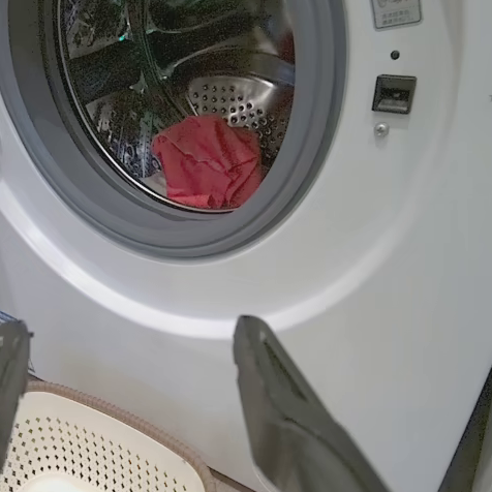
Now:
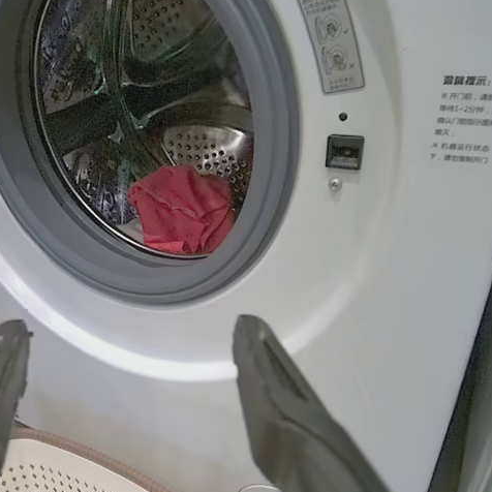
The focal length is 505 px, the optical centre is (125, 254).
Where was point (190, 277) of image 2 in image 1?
[215, 231]
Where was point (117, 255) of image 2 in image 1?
[138, 207]
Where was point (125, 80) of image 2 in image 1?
[150, 26]
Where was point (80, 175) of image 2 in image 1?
[101, 125]
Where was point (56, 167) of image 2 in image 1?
[79, 116]
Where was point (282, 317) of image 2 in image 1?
[308, 276]
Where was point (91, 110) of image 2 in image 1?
[114, 57]
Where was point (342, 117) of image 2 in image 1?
[394, 55]
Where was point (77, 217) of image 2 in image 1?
[98, 167]
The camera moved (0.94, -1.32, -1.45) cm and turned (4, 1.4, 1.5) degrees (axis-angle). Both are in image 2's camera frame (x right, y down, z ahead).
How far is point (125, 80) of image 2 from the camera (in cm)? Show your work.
Same point in image 1: (150, 26)
Lens distortion: small
Corrected for the turn = (150, 26) rotated by (-4, -1.4, -1.5) degrees = (132, 67)
Disparity in y = 67 - 80 = -13 px
Pixels from centre = 67 - 254 = -187 px
Depth = (focal length * move down - pixels from centre * move ahead) / disparity = (505 * (-1.32) - (-187) * (-1.45)) / (-13) = (-666.6 - 271.15) / (-13) = -937.75 / (-13) = 72.1 cm
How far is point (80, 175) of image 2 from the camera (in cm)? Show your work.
Same point in image 1: (101, 125)
Lens distortion: small
Corrected for the turn = (101, 125) rotated by (-4, -1.4, -1.5) degrees = (86, 163)
Disparity in y = 163 - 175 = -12 px
Pixels from centre = 163 - 254 = -91 px
Depth = (focal length * move down - pixels from centre * move ahead) / disparity = (505 * (-1.32) - (-91) * (-1.45)) / (-12) = (-666.6 - 131.95) / (-12) = -798.55 / (-12) = 66.5 cm
